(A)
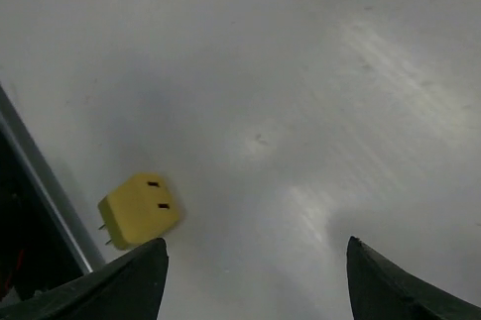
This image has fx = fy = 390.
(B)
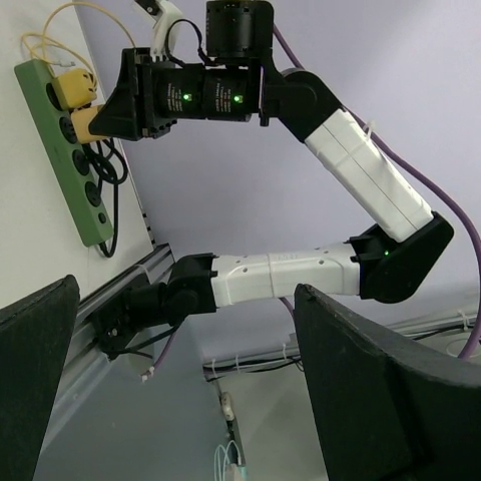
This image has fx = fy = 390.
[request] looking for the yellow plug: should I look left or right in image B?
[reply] left
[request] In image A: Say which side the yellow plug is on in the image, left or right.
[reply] left
